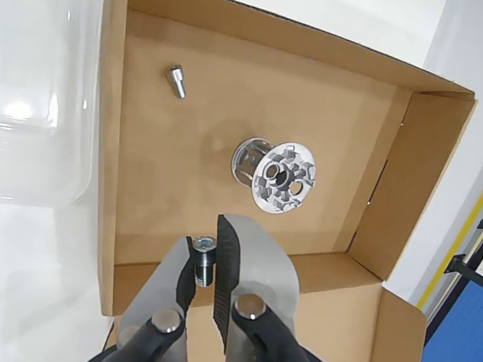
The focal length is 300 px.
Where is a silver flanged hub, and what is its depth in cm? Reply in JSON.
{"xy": [280, 175], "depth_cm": 24.4}
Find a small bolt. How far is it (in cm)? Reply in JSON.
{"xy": [174, 72], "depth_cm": 21.5}
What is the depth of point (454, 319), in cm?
174.2
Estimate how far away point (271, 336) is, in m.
0.079
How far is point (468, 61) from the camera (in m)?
1.161
